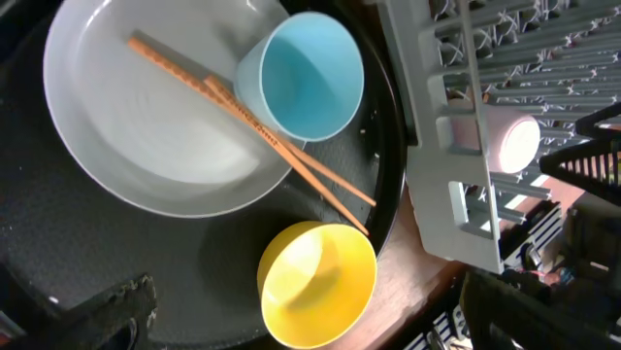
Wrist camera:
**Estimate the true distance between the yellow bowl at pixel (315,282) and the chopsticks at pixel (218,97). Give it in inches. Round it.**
Close to 8 inches.

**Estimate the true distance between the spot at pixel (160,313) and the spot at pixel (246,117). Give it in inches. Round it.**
Close to 7 inches.

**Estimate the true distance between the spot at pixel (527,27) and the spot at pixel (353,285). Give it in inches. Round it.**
Close to 16 inches.

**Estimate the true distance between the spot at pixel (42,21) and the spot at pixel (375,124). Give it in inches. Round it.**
Close to 11 inches.

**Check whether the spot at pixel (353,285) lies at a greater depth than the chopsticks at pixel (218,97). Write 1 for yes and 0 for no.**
1

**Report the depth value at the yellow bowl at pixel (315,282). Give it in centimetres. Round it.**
Close to 34 centimetres.

